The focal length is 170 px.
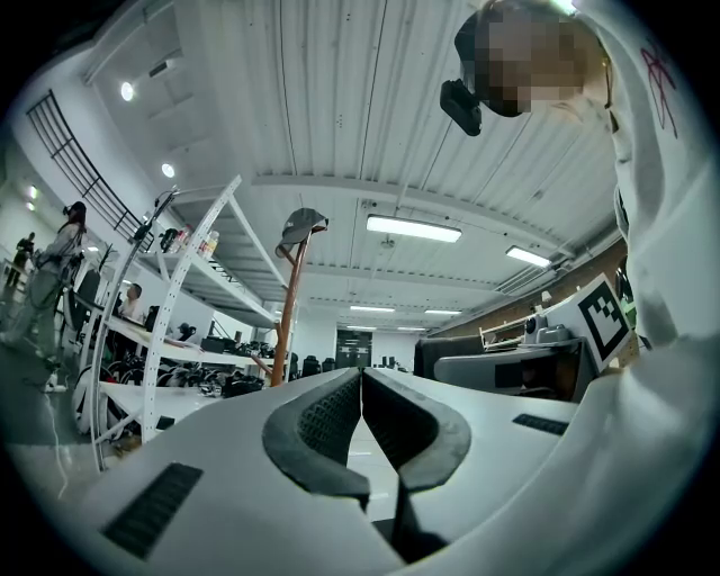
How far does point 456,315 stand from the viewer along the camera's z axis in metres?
4.805

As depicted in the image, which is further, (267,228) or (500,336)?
(500,336)

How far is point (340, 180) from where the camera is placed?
5.430 ft

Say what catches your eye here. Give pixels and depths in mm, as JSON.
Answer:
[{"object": "cap", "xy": [303, 224], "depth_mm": 627}]

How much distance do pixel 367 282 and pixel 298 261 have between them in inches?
127.26

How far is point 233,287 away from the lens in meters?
0.914

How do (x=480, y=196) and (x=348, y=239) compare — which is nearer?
(x=480, y=196)

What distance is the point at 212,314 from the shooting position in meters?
3.321

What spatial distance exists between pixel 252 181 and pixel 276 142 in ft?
1.736

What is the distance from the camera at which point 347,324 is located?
4.971 m

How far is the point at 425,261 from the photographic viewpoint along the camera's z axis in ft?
10.073

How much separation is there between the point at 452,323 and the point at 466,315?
1.596ft

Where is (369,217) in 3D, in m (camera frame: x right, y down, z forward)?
(0.109, -0.759, 1.769)

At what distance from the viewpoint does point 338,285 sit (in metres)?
3.981

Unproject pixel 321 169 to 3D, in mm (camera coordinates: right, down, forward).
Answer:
(-412, -1275, 1595)

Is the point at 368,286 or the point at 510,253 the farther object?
the point at 368,286

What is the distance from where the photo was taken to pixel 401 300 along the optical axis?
179.28 inches

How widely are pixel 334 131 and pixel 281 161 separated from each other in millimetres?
656
